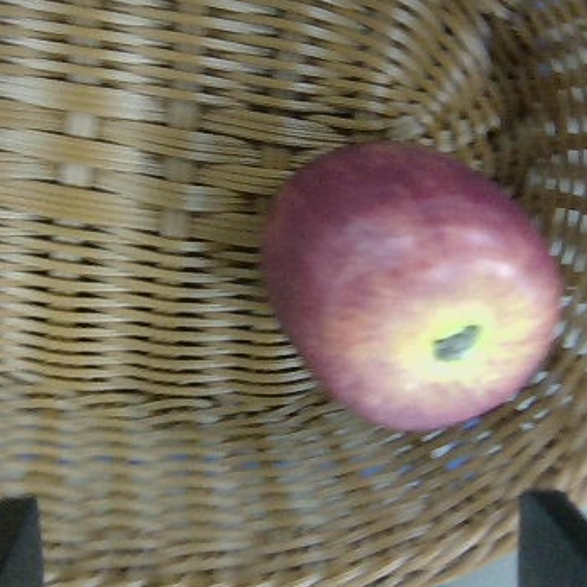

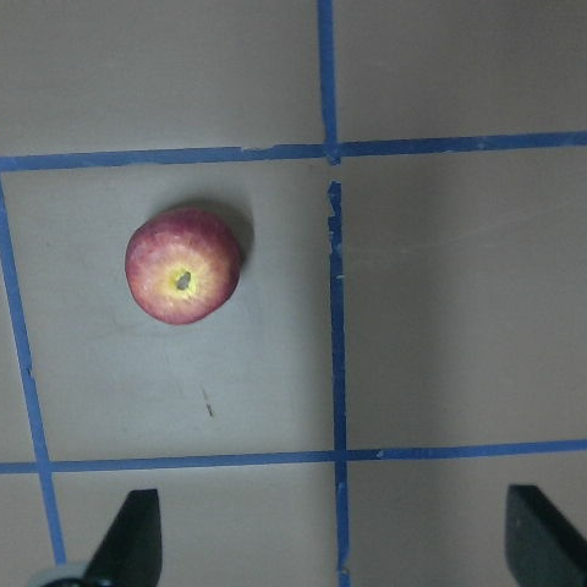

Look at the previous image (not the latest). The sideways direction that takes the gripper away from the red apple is left.
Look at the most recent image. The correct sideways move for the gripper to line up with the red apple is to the left.
